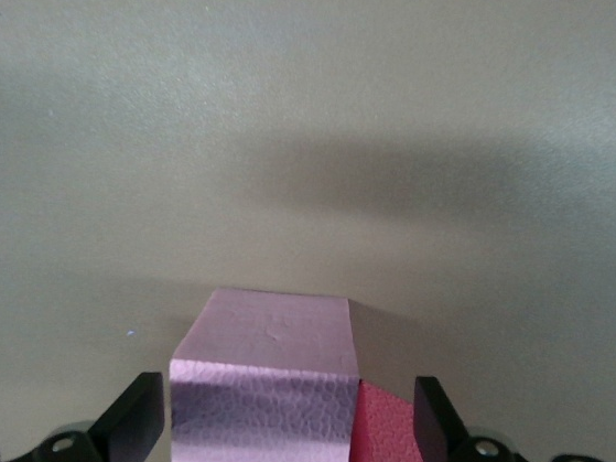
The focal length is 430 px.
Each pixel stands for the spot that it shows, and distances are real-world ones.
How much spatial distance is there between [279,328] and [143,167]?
90mm

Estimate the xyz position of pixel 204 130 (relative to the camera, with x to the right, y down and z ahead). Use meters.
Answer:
(-0.043, -0.042, 0.178)

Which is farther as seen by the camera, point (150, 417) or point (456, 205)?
point (456, 205)

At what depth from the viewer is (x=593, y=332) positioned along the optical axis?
0.192m

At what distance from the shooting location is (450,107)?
17.3 centimetres

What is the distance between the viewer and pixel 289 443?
138mm

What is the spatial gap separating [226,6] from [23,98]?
93 millimetres

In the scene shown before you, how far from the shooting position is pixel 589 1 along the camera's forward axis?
0.162m

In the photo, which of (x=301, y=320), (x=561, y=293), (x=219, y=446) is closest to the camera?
(x=219, y=446)

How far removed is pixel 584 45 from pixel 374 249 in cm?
11.6

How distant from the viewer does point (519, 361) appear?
0.644ft

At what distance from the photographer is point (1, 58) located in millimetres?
175

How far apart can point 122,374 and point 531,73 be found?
22.5 centimetres

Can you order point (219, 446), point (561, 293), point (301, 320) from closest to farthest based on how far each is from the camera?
point (219, 446) → point (301, 320) → point (561, 293)

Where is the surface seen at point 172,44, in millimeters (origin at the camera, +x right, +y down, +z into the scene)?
(-54, -74, 171)

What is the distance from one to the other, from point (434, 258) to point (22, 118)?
0.185 metres

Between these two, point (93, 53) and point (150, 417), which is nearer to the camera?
point (150, 417)

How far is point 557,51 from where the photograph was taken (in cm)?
16.6

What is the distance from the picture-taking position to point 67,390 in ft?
0.685

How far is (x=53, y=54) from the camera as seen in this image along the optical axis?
174 millimetres

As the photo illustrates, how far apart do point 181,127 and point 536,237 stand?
15.9 centimetres

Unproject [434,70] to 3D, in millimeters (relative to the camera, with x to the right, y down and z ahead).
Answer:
(51, -64, 170)

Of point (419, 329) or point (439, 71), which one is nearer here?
point (439, 71)
